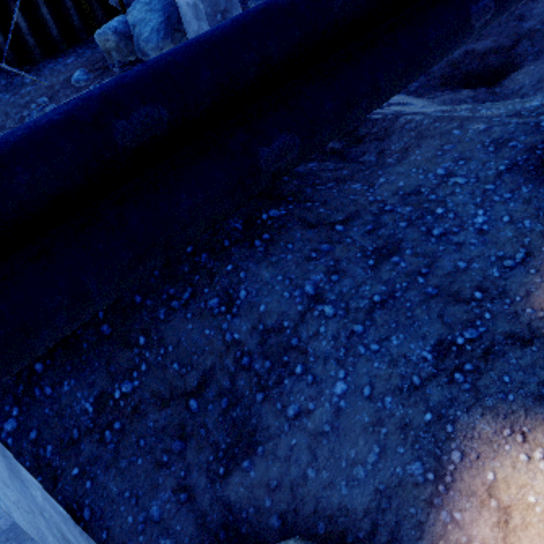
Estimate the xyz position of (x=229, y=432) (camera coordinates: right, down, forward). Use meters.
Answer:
(-0.34, 1.22, 4.12)

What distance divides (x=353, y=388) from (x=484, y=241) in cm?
167

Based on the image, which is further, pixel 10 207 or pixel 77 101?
pixel 77 101

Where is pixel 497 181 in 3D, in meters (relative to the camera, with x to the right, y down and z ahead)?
(2.05, -0.85, 4.81)

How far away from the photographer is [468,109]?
6.27 meters

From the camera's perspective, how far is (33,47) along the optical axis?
924 centimetres

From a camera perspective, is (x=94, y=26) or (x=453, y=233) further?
(x=94, y=26)

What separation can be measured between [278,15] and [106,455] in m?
3.93

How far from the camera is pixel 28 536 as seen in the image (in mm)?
1383

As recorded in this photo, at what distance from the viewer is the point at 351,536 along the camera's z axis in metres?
3.44

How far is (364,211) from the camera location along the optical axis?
4.86 meters

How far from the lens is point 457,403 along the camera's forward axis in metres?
3.58

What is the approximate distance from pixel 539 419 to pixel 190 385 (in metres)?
2.47

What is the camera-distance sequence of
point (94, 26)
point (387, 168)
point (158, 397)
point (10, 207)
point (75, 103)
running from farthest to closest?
1. point (94, 26)
2. point (387, 168)
3. point (158, 397)
4. point (75, 103)
5. point (10, 207)

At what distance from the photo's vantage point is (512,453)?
3321mm

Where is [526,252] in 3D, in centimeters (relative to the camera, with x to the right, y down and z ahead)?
(198, -17, 418)

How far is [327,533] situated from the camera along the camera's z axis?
11.6 feet

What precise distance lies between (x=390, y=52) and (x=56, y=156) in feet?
10.9

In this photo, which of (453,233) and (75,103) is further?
(453,233)

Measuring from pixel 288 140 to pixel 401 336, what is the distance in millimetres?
1826

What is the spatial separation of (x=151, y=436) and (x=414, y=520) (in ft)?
6.70

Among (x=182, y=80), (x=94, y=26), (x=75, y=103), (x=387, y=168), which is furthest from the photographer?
(x=94, y=26)

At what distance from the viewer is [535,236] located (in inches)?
168
